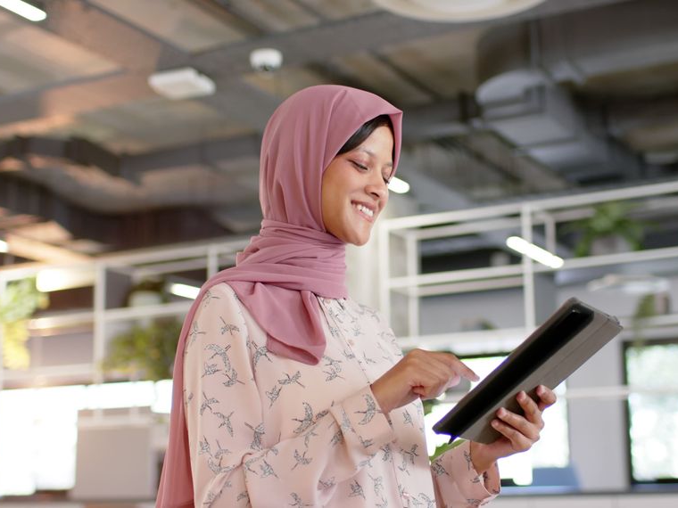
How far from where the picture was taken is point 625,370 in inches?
408

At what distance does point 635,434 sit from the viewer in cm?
1015

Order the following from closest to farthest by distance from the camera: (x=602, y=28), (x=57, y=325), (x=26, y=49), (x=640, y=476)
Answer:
(x=602, y=28) → (x=26, y=49) → (x=57, y=325) → (x=640, y=476)

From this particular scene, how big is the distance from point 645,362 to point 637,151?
299cm

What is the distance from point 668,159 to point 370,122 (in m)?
7.41

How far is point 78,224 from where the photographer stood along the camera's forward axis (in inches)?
365

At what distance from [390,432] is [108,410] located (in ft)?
23.4

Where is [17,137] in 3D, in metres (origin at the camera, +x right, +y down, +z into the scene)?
(-2.15, -0.78, 7.01)

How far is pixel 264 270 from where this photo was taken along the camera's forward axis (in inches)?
50.4

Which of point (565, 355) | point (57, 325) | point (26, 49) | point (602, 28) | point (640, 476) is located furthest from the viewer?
point (640, 476)

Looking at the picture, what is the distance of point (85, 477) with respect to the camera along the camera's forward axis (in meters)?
7.34

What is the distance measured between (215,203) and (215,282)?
8.05m

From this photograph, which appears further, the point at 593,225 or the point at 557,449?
the point at 557,449

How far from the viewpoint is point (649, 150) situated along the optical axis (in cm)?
809

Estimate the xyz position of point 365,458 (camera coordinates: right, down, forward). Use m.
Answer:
(0.03, 0.22, 1.13)

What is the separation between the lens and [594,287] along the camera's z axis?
7.45 meters

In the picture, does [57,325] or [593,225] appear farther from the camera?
[57,325]

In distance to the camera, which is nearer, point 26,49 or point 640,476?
point 26,49

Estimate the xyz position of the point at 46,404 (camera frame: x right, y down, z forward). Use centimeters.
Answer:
(-354, 182, 1268)

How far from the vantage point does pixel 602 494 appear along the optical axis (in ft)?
16.5

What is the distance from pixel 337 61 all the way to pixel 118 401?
6526 mm

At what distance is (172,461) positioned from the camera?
123cm

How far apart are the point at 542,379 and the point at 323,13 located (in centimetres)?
455
